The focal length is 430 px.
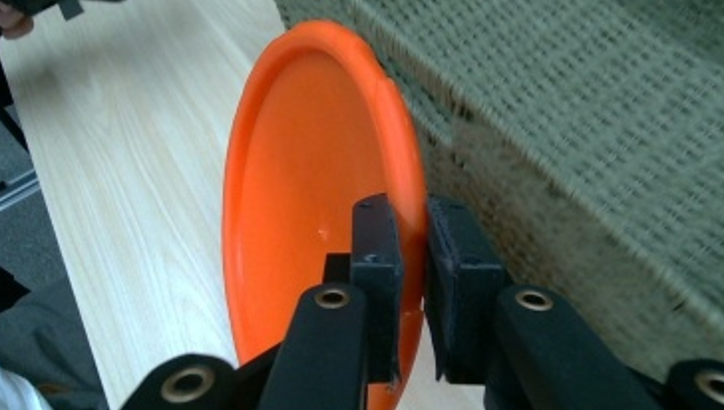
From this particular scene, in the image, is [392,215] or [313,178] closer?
[392,215]

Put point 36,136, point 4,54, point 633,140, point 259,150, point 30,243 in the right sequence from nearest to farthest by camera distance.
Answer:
point 259,150 < point 633,140 < point 36,136 < point 4,54 < point 30,243

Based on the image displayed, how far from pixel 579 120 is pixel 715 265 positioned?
0.403 ft

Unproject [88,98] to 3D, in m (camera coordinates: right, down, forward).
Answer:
(-0.258, -0.100, 0.403)

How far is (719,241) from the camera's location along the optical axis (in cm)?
25.8

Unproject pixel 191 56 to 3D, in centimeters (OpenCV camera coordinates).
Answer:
(-16.1, -14.1, 40.6)

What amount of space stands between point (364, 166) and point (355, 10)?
0.372ft

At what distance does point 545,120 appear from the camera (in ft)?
1.025

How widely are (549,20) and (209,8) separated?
0.323m

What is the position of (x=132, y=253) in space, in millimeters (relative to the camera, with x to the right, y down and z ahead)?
(-171, 36, 321)

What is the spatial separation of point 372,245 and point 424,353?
19.8 cm

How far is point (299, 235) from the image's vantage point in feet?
0.710

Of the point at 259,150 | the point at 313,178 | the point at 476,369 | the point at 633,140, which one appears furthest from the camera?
the point at 633,140

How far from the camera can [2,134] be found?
1380 millimetres

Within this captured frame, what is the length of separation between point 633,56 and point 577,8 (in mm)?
64

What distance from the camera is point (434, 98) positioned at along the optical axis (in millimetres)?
218

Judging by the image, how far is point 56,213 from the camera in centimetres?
34.8

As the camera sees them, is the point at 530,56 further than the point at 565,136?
Yes

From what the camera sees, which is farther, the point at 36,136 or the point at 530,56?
the point at 36,136

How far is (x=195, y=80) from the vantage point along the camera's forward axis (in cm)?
39.2

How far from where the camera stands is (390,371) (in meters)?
0.080

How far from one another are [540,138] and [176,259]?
0.276 meters

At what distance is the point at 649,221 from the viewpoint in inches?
10.61
